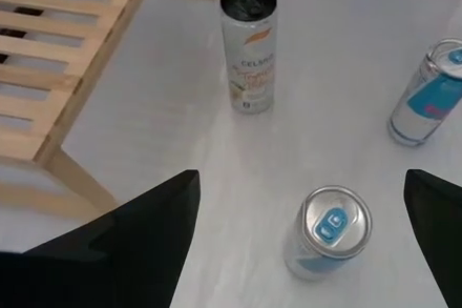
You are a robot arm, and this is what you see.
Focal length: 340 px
The off-center distance of the blue-and-silver can seen at x=329, y=235 from the gripper centerline is 3.1 centimetres right.
Projected onto the approach axis, the distance from the fingertips to the blue-and-silver can seen at x=329, y=235 comes to 9.5 centimetres.
Seen from the wrist camera, the slim silver canned beverage seen at x=449, y=72 is offset from the fingertips by 15.7 centimetres right.
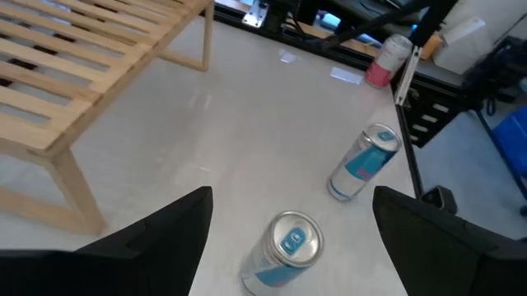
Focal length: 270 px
The off-center distance of the blue-and-silver can seen at x=375, y=147 from the gripper centerline is 13.1 centimetres right.
Projected onto the approach axis, the distance from the fingertips to the blue-and-silver can seen at x=375, y=147 comes to 22.9 centimetres.
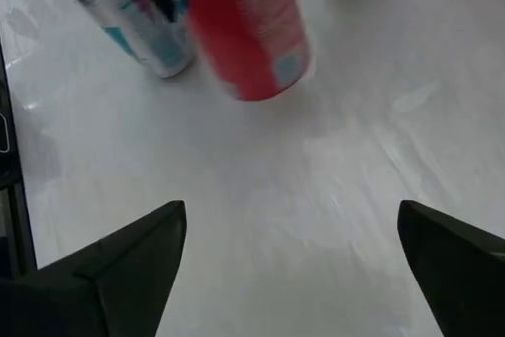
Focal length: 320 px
The off-center distance of the red can from the gripper centerline is 2.2 centimetres left.
Projected onto the approach axis, the distance from the fingertips to the red can comes to 9.6 centimetres.
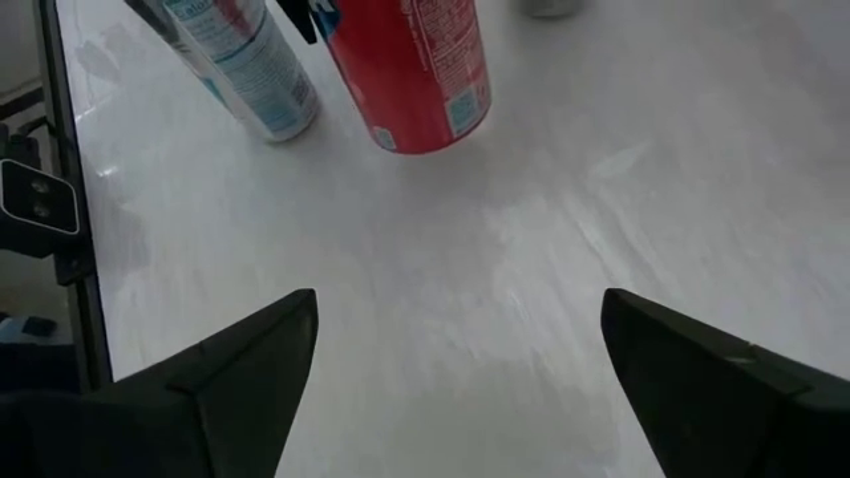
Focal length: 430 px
The off-center distance of the red can from the gripper centerline is 1.8 centimetres left.
Projected onto the approach axis, the distance from the fingertips to the red can comes to 9.5 centimetres.
